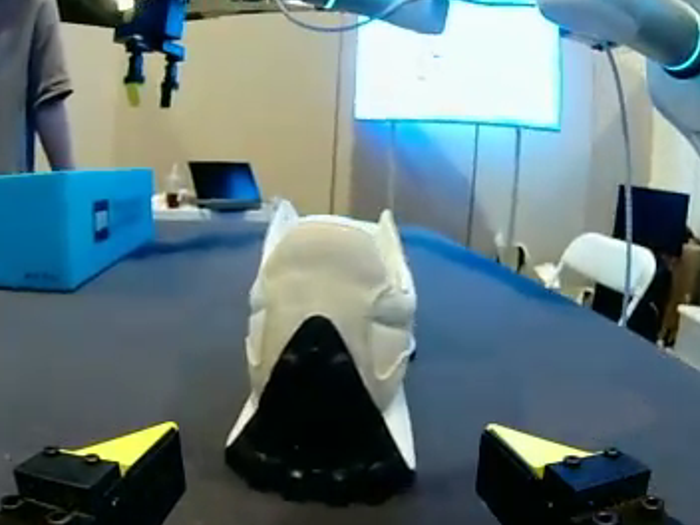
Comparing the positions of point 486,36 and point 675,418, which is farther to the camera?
point 486,36

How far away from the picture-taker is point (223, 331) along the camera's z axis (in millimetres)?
356

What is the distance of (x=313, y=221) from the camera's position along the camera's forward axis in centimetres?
16.9

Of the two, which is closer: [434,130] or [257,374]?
[257,374]

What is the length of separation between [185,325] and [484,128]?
224.8 cm

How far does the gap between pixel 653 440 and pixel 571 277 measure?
177.8 centimetres

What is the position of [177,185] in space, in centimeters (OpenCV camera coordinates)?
(-82.9, -37.4, 189.5)

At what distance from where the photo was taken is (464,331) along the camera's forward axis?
39.8 cm

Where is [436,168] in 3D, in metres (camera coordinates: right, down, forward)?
(0.490, -0.534, 2.306)

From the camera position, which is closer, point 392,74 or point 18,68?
point 18,68

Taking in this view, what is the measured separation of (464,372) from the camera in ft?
1.013

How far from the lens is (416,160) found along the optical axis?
2301 mm

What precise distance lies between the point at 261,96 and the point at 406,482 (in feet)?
8.087

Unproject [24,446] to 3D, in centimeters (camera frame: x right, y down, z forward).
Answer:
(-17.5, 9.9, 16.0)

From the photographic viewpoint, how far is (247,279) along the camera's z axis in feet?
1.741

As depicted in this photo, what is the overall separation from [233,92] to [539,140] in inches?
72.51

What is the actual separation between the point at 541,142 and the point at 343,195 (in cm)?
124.3

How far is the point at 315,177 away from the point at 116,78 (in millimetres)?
1530

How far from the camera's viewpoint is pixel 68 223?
399 mm

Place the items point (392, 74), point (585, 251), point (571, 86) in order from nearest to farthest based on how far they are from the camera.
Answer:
point (585, 251)
point (392, 74)
point (571, 86)

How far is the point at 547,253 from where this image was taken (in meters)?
2.393

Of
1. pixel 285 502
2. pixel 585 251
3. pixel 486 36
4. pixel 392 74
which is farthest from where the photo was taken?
pixel 392 74

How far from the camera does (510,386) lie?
28.6 centimetres
